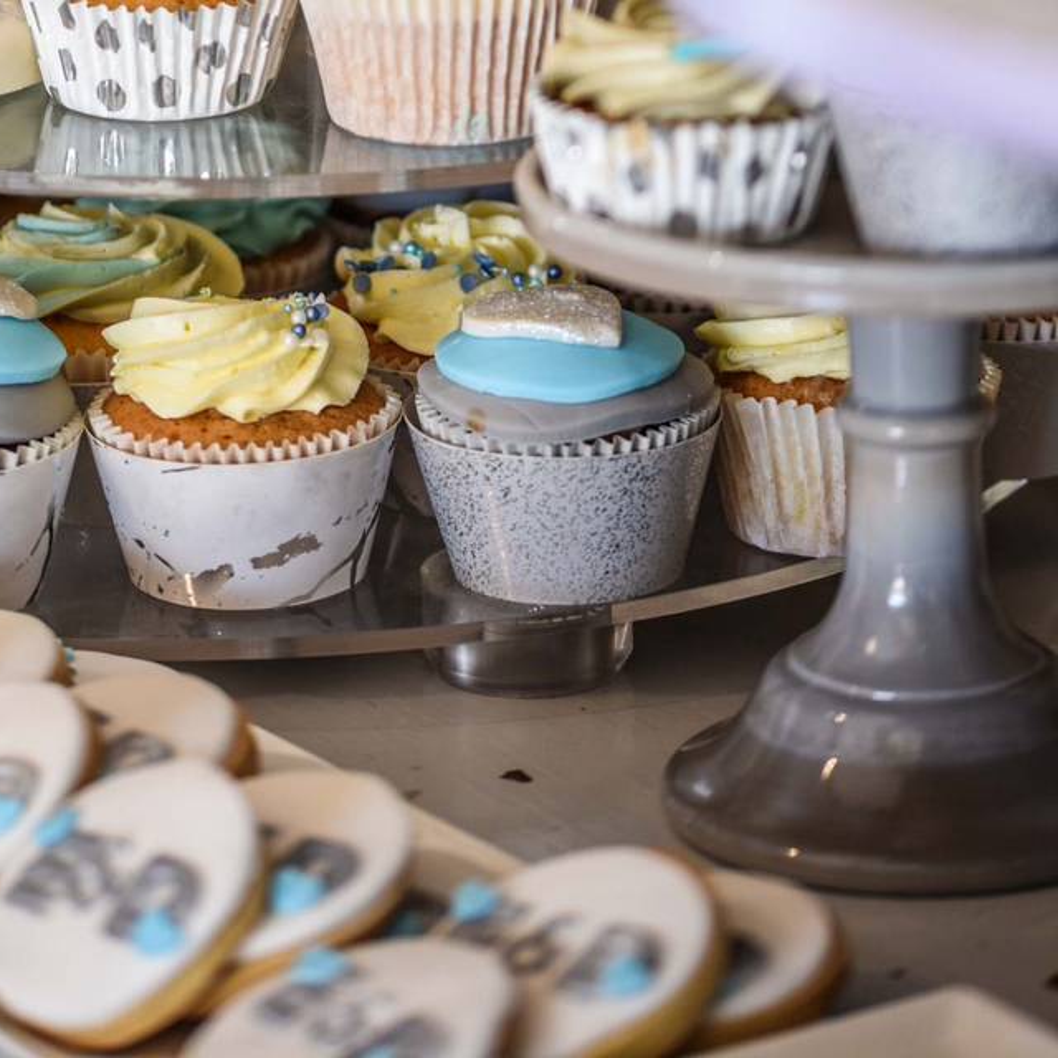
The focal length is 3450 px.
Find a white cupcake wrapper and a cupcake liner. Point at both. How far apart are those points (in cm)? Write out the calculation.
White cupcake wrapper: at (237, 450), depth ≈ 84.0 cm
Cupcake liner: at (248, 519), depth ≈ 84.6 cm
Difference in the image plane ≈ 1.7 cm
Depth difference = 84.6 − 84.0 = 0.6 cm
Distance = √(difference in the image plane² + depth difference²) = √(1.7² + 0.6²) = 1.8 cm
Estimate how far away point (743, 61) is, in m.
0.70
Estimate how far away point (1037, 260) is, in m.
0.67
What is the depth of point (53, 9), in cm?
85.1
